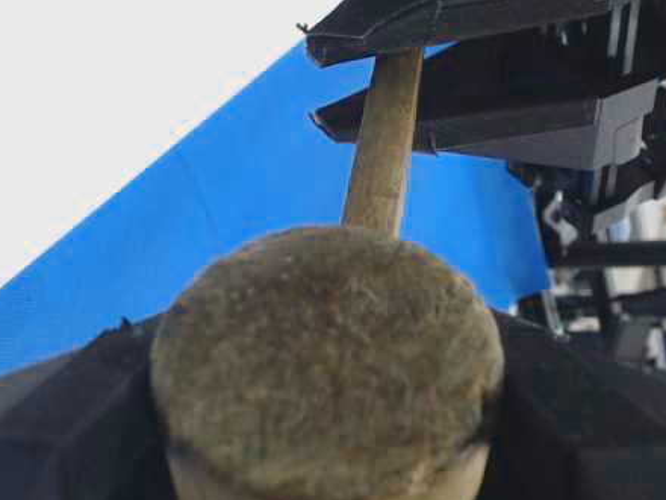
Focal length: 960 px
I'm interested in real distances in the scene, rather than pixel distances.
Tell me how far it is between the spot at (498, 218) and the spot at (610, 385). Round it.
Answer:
25 inches
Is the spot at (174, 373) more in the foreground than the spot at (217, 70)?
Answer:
Yes
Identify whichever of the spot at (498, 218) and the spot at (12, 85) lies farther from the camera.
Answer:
The spot at (498, 218)
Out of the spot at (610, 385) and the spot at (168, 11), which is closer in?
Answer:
The spot at (610, 385)
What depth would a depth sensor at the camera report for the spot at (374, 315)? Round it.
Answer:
4 inches
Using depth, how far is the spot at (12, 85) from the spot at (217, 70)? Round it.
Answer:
5 inches
